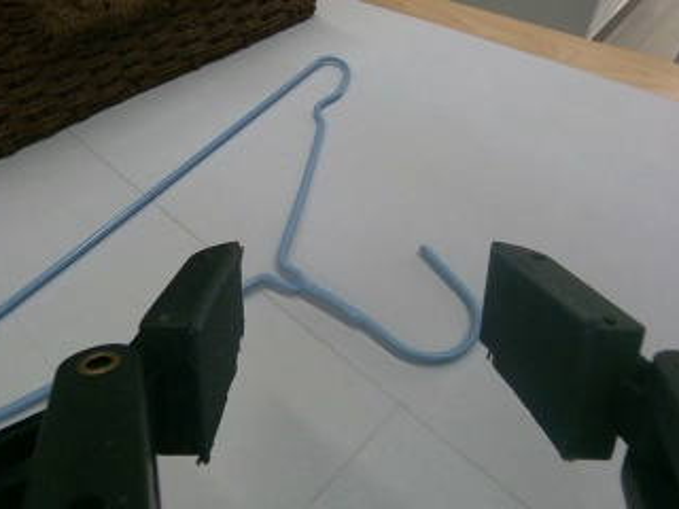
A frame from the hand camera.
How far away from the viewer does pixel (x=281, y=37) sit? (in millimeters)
398
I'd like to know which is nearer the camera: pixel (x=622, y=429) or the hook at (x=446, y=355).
pixel (x=622, y=429)
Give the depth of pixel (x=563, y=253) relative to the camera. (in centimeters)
23.9
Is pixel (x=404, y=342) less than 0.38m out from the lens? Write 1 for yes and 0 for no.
1
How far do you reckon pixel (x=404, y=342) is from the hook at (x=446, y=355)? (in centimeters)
1.9
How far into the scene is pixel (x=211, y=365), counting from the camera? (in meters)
0.077
